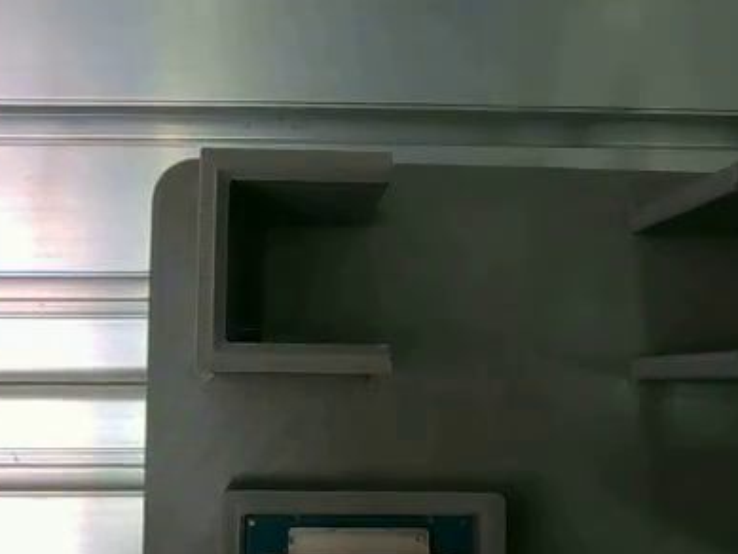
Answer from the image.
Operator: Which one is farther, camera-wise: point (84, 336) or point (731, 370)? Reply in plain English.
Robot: Between point (84, 336) and point (731, 370), the greater distance from the camera belongs to point (84, 336).
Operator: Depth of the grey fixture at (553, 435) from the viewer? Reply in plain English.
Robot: Seen from the camera, the grey fixture at (553, 435) lies at a depth of 6.6 inches.
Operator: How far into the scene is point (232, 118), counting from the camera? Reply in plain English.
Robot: The depth of point (232, 118) is 6.9 inches.
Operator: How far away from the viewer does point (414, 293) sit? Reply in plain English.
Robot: Measured from the camera, point (414, 293) is 6.6 inches away.
